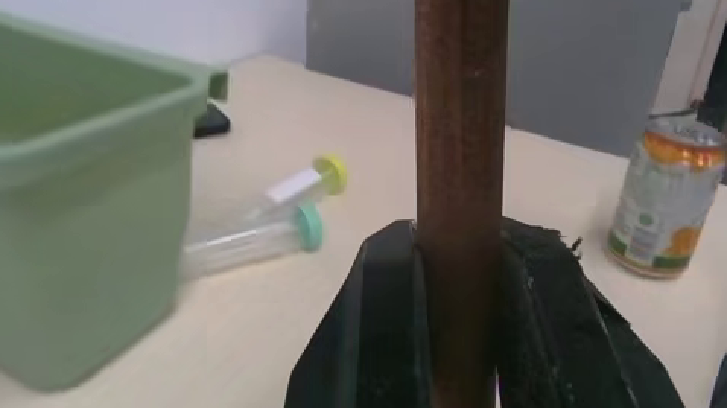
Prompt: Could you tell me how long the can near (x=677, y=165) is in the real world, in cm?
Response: 11.0

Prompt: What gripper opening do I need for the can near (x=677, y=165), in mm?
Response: 56

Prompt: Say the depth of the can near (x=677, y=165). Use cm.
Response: 38.3

